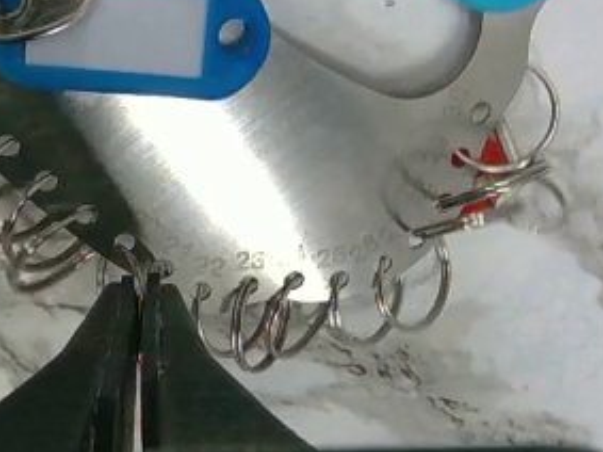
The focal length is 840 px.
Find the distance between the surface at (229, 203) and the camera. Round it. Maybe 17 cm.
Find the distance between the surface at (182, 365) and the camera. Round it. Maybe 10 cm.
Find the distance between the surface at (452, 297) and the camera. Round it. Maybe 20 cm.
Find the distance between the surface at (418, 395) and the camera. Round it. Maybe 21 cm.
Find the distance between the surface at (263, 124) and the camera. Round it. Maybe 16 cm.
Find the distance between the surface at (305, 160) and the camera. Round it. Maybe 17 cm.
